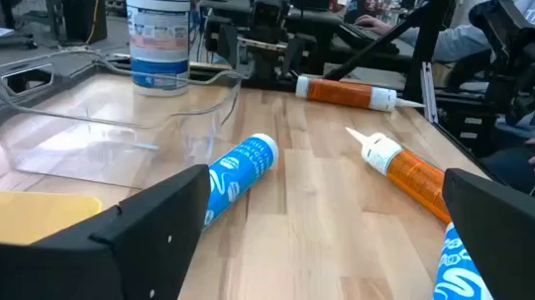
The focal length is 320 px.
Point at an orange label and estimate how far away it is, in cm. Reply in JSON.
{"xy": [351, 95], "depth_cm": 69.3}
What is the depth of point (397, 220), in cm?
36.0
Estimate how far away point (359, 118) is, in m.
0.616
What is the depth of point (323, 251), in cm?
30.3
